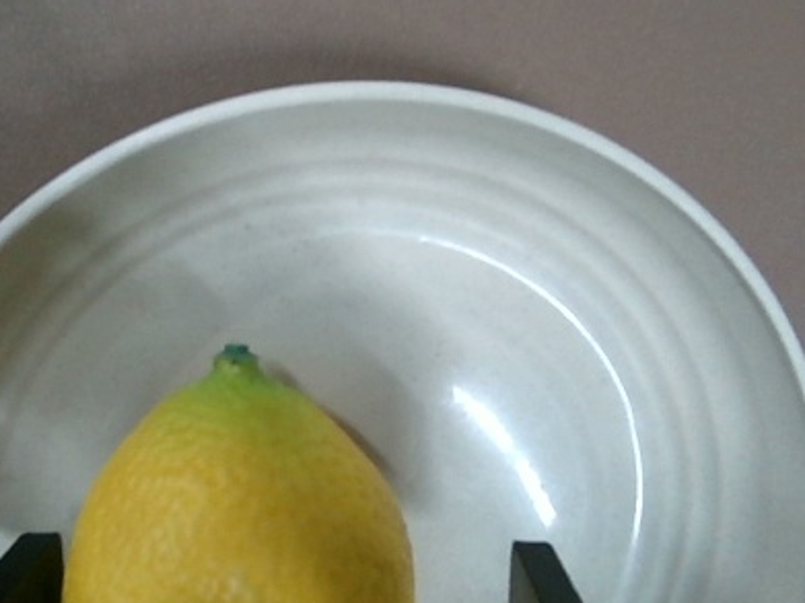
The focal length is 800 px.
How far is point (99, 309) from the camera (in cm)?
15.6
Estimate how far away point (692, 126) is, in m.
0.174
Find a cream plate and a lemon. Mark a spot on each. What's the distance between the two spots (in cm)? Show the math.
Cream plate: at (567, 365), depth: about 17.3 cm
Lemon: at (237, 601), depth: about 11.3 cm
Offset in the image plane: about 6.9 cm
Depth offset = 17.3 - 11.3 = 6.0 cm
Total distance = sqrt(offset in the image plane^2 + depth offset^2) = sqrt(6.9^2 + 6.0^2) = 9.1 cm
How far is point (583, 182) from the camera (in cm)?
15.3
